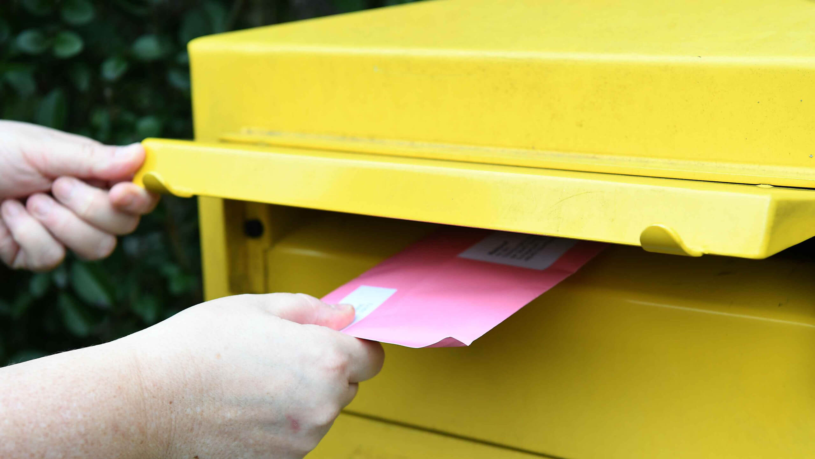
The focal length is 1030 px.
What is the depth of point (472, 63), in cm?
59.9
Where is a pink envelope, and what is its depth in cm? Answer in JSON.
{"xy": [457, 286], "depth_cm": 59.4}
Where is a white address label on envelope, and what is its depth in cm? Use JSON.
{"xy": [519, 250], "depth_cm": 63.3}
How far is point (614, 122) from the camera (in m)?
0.57
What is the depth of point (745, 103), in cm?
54.3
